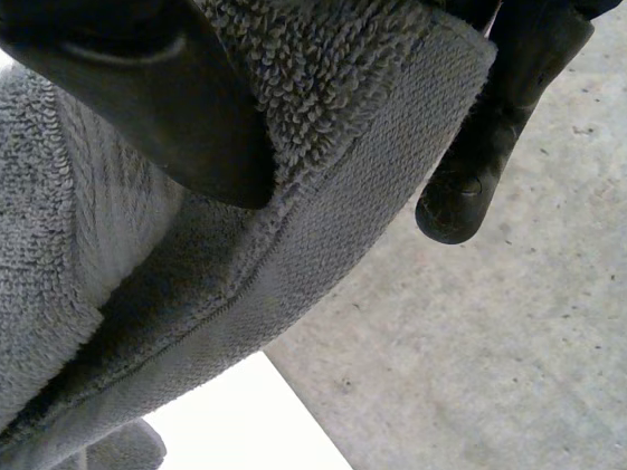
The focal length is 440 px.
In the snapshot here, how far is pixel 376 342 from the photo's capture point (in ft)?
2.16

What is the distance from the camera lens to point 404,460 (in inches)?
24.29

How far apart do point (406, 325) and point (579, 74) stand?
0.43 meters

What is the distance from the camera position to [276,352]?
0.71 metres

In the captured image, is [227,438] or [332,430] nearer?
[227,438]

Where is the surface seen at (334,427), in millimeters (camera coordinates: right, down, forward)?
(32, 291, 659)

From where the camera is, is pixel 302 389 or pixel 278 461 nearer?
pixel 278 461

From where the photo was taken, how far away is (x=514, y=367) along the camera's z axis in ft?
1.92

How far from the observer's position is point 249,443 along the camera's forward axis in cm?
51.2

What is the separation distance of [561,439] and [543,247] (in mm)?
249

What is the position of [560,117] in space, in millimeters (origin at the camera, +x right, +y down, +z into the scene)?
(346, -164, 616)

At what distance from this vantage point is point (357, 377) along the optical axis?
659mm

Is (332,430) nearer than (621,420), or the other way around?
(621,420)

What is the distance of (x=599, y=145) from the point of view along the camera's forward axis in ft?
1.95

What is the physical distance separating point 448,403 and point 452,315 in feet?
0.40

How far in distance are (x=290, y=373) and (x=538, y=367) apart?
0.36 metres

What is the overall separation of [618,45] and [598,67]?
0.04 m

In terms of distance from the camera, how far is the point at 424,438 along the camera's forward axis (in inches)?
24.10

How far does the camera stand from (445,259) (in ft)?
2.10

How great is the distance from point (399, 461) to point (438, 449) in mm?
59

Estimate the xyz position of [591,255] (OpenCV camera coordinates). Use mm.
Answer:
(366, 27, 576)
